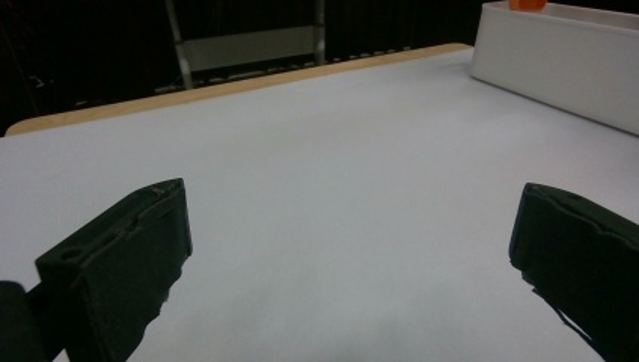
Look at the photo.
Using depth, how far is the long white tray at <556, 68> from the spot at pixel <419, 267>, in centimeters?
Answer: 32.7
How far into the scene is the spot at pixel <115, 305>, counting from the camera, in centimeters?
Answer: 6.1
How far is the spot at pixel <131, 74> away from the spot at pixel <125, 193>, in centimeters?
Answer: 158.1
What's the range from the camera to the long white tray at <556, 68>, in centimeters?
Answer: 37.4
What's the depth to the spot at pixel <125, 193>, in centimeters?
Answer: 26.1
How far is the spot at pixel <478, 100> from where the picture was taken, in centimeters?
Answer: 41.5
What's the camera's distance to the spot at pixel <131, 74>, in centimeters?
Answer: 155.5
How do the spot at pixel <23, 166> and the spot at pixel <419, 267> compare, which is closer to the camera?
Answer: spot at pixel <419, 267>
